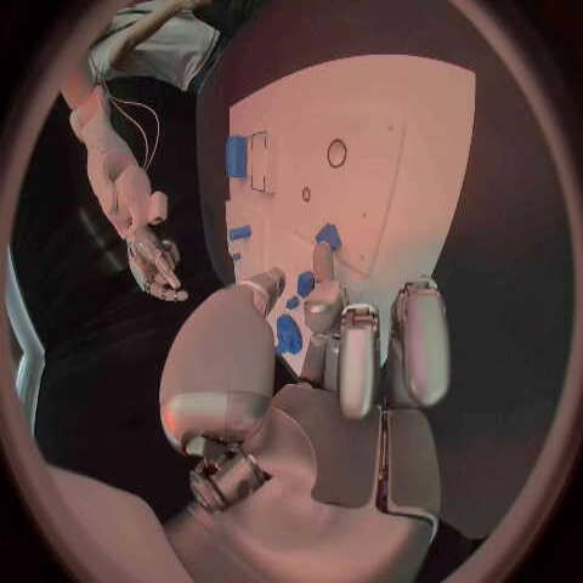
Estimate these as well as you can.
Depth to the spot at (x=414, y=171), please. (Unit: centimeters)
~8.9 cm
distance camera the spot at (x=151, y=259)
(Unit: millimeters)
~254 mm
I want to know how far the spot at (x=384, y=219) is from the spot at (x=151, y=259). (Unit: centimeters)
~38.6 cm
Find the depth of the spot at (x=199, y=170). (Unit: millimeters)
~439 mm
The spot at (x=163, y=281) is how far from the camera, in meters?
~0.284 m
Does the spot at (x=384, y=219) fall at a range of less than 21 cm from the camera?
yes
